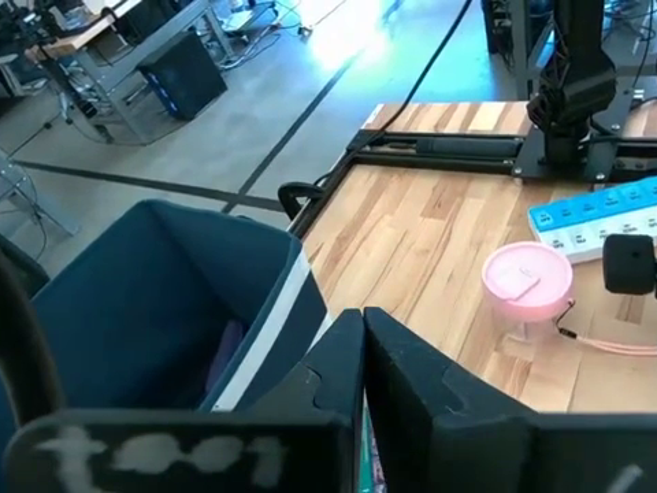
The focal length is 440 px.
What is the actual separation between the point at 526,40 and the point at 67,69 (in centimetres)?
324.5

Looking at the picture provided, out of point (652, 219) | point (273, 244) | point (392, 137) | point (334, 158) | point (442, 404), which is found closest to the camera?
point (442, 404)

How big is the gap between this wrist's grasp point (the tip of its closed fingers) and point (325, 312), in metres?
0.332

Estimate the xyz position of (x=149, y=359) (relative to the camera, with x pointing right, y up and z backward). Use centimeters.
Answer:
(-22.5, -14.2, -55.3)

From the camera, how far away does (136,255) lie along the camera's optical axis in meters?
0.517

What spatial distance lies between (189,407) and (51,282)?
250 millimetres

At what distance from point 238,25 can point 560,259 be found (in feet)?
14.015

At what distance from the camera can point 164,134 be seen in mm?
3381

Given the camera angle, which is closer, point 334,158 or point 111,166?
point 334,158

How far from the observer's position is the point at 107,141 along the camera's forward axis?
370.2 cm

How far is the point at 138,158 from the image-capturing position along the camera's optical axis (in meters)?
3.254

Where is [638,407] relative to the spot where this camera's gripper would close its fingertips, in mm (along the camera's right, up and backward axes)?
(295, -138, -321)

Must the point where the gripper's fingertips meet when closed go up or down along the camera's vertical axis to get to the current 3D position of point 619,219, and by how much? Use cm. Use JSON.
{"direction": "up", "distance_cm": 5.3}

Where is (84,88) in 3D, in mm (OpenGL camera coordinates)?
(-1945, 1258, -3495)

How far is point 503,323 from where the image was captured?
0.540 metres

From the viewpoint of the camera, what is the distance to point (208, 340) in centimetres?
60.7

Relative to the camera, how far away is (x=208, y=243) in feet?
1.628

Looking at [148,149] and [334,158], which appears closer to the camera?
[334,158]

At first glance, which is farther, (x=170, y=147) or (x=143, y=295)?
(x=170, y=147)

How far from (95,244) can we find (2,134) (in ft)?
17.551

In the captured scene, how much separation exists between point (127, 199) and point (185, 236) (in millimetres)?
2636

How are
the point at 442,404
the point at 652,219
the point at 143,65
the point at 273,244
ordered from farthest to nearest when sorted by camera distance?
the point at 143,65 → the point at 652,219 → the point at 273,244 → the point at 442,404

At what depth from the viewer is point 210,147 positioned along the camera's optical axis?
2.969 m

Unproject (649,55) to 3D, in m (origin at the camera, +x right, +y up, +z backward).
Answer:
(1.260, 0.750, -1.737)

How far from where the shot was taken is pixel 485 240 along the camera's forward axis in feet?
2.075

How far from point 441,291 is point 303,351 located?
0.262m

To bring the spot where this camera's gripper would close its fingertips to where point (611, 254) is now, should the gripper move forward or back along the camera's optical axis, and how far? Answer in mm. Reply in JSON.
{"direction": "forward", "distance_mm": 337}
